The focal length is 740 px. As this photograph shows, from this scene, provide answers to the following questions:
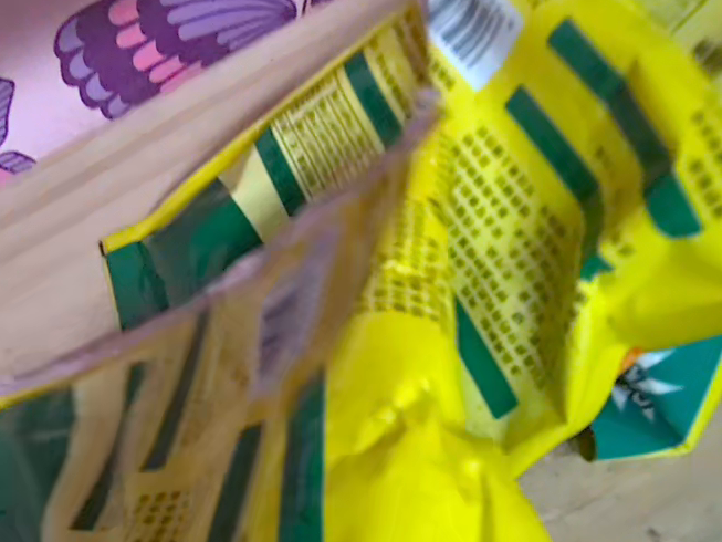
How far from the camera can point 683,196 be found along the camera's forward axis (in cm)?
12.1

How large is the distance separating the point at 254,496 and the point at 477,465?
28 mm

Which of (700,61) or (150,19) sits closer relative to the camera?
(700,61)

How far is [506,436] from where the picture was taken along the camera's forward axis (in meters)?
0.14

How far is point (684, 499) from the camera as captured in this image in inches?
6.32

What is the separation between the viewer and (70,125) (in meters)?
0.43

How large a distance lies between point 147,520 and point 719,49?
12.7 centimetres

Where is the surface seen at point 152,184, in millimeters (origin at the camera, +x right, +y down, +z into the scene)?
(-68, -26, 230)

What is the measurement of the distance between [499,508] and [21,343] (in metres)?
0.15

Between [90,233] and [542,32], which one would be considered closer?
[542,32]

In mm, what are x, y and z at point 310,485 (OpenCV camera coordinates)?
(-7, 24, 89)

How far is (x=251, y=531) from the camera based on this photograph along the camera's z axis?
0.09 m

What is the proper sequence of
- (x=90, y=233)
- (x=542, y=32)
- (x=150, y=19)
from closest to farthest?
(x=542, y=32), (x=90, y=233), (x=150, y=19)

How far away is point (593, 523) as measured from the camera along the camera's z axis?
158 mm

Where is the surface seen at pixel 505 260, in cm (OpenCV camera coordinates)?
(2.4, -0.2, 14.2)

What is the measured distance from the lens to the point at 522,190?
14.2 cm

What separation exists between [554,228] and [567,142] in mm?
14

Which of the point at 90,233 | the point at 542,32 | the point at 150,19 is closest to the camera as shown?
the point at 542,32

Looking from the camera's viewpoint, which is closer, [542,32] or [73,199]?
[542,32]

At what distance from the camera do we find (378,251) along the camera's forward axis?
12.1 centimetres

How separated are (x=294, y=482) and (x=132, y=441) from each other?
0.07 m

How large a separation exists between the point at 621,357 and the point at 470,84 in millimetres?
54

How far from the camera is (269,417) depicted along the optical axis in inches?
4.29
